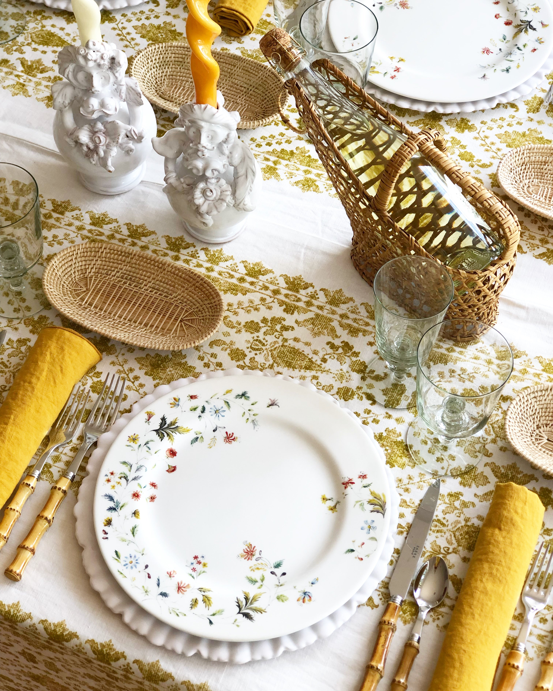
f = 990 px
Prompt: Give me the longest visible dimension of the bamboo-handled fork located at x=66, y=479. In millimeters, please.
Response: 216

Prompt: 450 mm: is the second floral plate located at x=241, y=508 wider than that?
Response: Nope

Prompt: In the real world, how long is the wicker-covered glass bottle, in millimeters?
Response: 325

Prompt: The wicker-covered glass bottle or the white scalloped charger plate located at x=185, y=638: which one is nearer the camera?
Response: white scalloped charger plate

